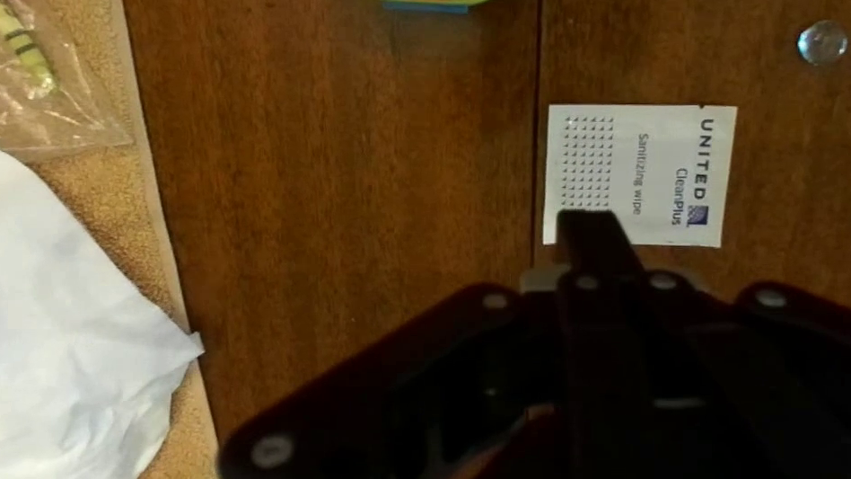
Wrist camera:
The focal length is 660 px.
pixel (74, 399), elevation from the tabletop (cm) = 5
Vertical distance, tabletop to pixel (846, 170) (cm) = 0
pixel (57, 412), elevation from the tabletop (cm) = 6
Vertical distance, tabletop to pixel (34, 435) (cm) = 6
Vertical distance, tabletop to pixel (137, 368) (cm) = 4
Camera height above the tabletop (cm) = 28
